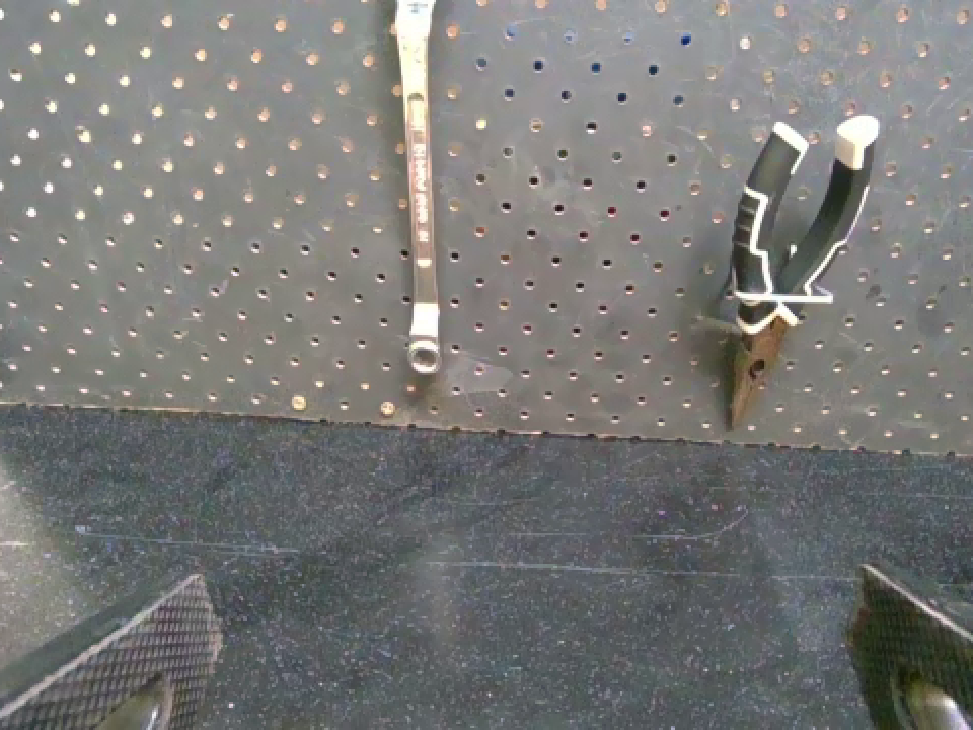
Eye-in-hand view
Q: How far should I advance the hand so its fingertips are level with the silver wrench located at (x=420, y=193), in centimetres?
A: 24.1 cm
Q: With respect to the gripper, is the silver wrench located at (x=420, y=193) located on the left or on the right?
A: left
